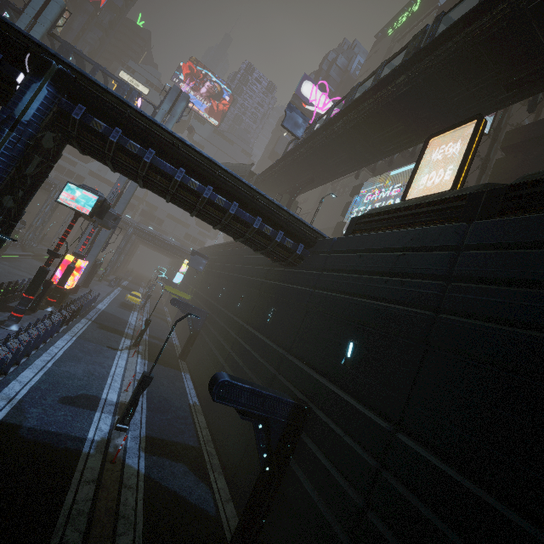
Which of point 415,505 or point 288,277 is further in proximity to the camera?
point 288,277

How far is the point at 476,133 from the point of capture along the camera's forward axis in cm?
1097

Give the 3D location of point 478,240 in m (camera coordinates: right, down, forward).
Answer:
(5.44, -0.82, 7.18)

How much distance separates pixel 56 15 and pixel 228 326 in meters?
37.0

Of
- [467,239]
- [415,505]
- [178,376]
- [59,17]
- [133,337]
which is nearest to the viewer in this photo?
[415,505]

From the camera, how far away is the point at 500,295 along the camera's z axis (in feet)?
20.2

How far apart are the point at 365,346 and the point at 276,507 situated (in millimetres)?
6064

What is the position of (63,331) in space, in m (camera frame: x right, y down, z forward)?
(-14.59, 4.19, 19.02)

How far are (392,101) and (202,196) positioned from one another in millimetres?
14770

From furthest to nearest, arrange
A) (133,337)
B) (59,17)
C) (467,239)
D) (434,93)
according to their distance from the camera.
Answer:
(59,17), (133,337), (434,93), (467,239)

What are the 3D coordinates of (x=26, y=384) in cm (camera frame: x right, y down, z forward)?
(-1066, 489, 1182)

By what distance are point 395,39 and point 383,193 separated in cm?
5394

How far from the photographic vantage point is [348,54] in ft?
261

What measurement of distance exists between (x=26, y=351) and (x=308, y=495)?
45.7 ft

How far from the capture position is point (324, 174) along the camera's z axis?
29359 mm

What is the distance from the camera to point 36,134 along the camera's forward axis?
32.1ft

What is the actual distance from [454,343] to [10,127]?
50.1 ft

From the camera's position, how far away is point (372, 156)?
23562 mm

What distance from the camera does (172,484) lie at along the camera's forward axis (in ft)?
33.2

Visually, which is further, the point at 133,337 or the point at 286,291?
the point at 133,337

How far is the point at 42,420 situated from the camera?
10.2 m

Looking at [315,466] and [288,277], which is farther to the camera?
[288,277]

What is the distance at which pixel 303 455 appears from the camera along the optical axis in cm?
876
